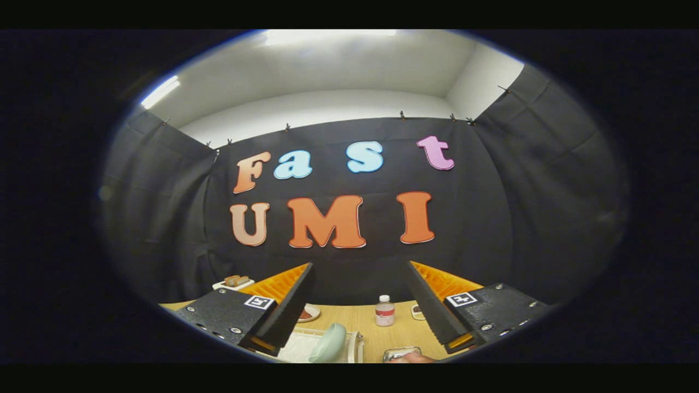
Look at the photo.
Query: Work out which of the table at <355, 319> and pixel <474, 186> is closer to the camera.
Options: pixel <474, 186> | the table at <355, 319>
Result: the table at <355, 319>
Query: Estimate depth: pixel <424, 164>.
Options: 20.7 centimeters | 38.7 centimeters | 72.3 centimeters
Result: 72.3 centimeters
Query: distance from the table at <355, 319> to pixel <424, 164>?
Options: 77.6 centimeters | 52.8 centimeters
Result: 77.6 centimeters
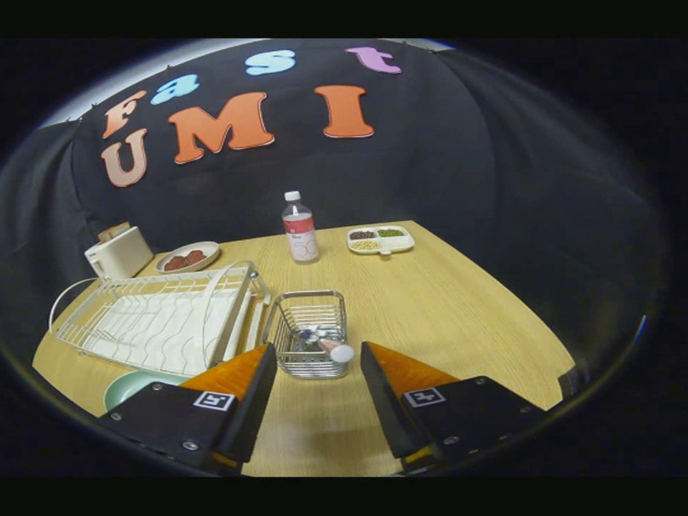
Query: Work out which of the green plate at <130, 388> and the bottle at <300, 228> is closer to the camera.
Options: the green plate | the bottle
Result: the green plate
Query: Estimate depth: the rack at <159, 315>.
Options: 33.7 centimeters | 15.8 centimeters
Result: 33.7 centimeters
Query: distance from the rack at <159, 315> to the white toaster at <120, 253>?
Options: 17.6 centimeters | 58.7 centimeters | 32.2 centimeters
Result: 32.2 centimeters
